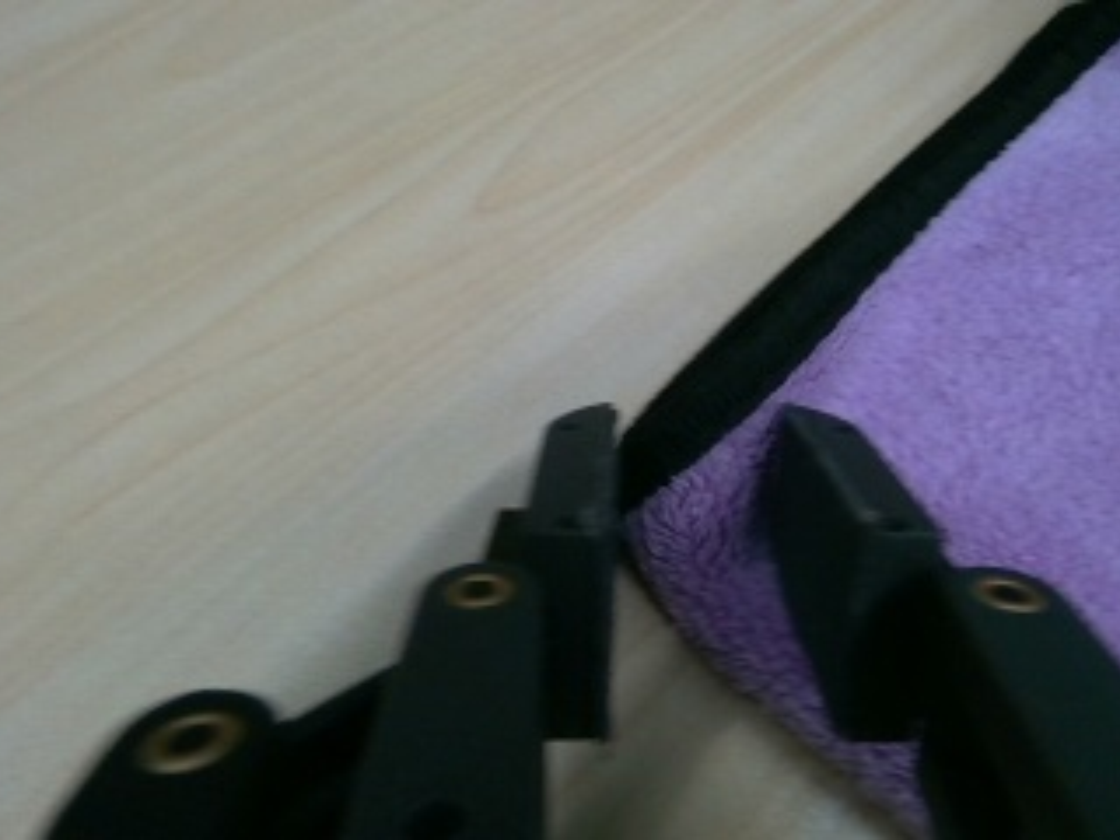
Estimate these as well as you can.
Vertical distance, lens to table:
109 millimetres
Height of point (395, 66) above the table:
0 millimetres
